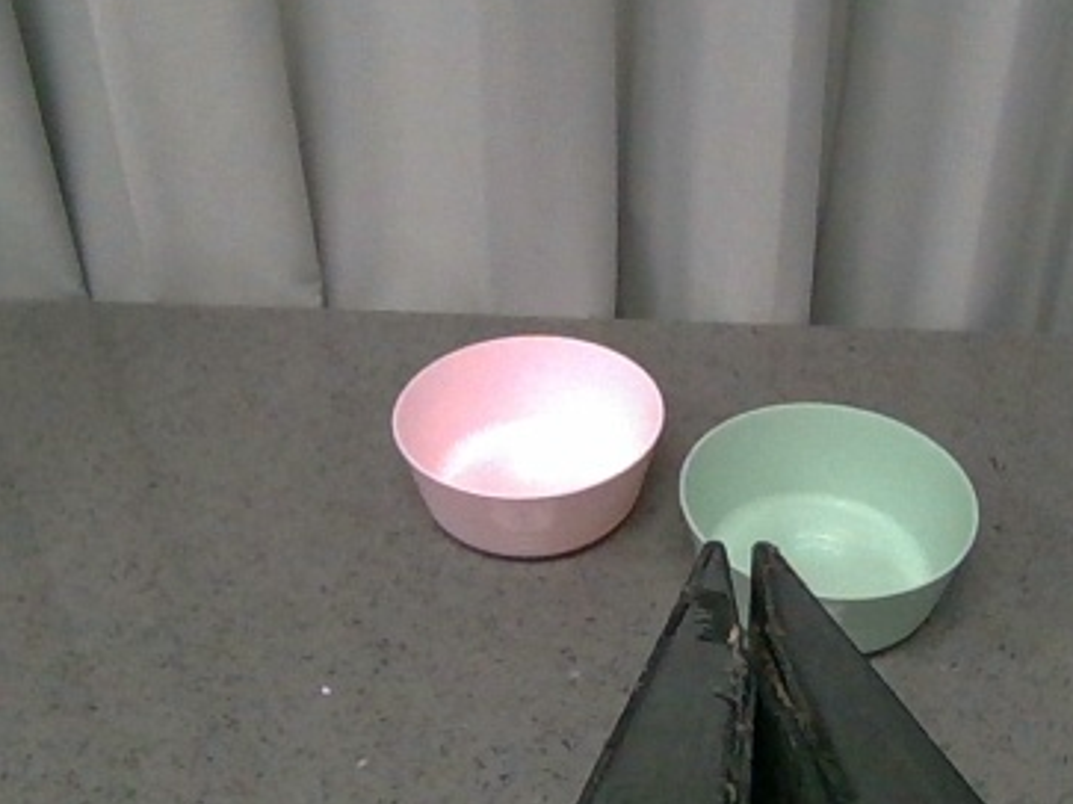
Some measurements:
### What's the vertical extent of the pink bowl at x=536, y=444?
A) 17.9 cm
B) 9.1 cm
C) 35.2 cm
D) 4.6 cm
D

